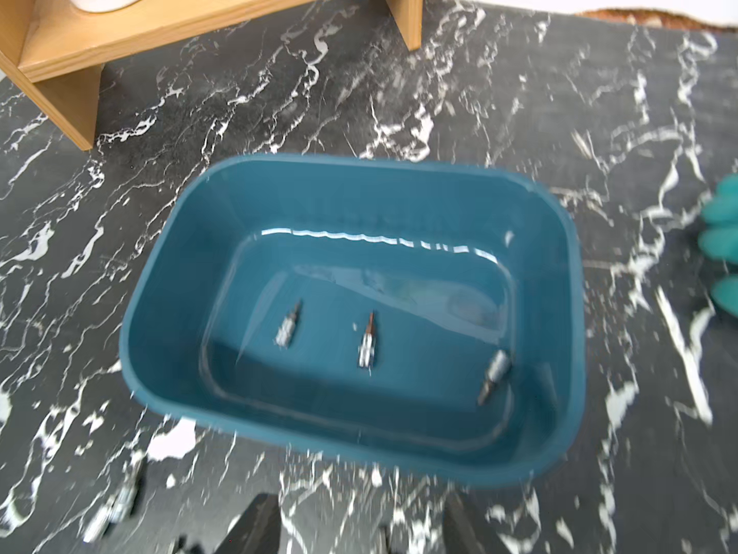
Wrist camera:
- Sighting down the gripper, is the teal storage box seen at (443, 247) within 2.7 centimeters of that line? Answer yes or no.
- No
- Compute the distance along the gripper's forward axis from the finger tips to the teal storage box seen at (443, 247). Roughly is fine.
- About 19 centimeters
